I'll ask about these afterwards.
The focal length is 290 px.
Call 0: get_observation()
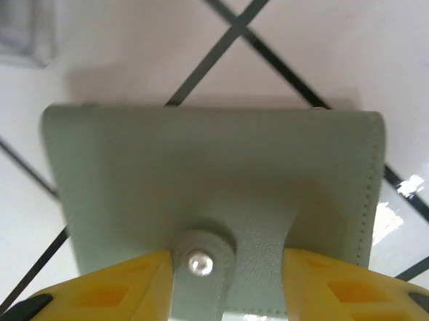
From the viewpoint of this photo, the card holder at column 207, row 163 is 8.7 cm away.
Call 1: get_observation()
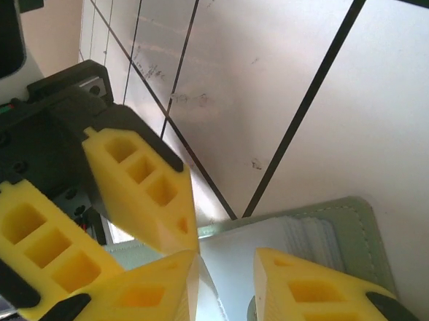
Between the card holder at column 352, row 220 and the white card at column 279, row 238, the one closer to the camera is the card holder.
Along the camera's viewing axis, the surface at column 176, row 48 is 18.1 cm out.
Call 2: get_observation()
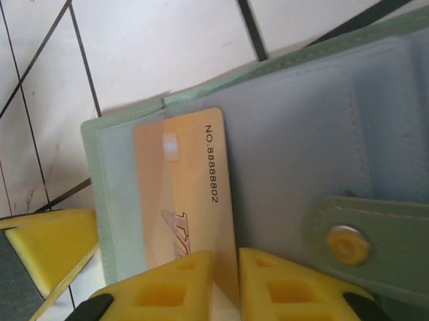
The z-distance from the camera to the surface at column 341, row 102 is 7.0 cm.
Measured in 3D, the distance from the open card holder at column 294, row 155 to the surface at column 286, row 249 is 2.8 cm.
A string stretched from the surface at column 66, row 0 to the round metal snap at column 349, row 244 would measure 18.9 cm.
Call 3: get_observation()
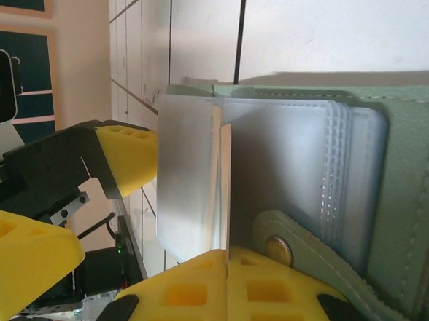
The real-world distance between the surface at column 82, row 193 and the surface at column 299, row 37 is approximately 21.0 cm.
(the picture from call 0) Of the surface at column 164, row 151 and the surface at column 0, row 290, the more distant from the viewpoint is the surface at column 0, row 290.
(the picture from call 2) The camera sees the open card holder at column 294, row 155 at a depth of 7.9 cm.
